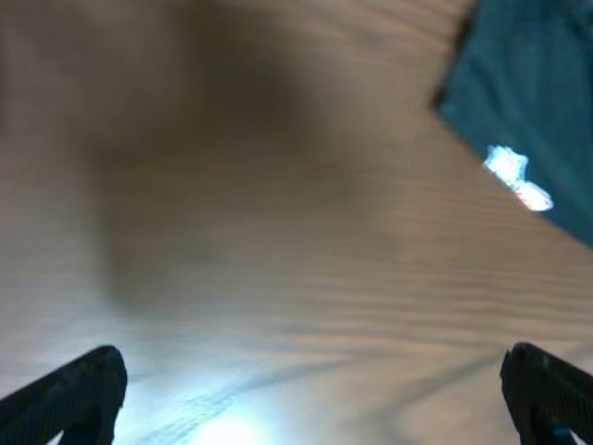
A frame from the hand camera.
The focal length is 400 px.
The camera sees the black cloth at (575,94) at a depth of 288 mm.
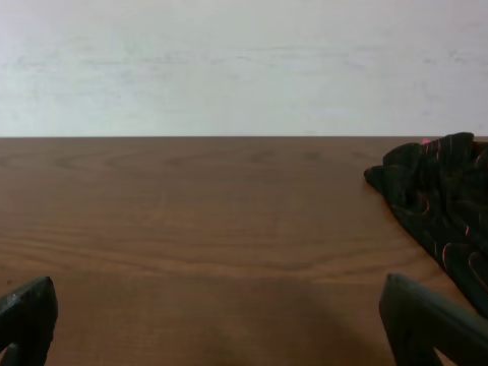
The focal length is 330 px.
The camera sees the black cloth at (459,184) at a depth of 418 mm.
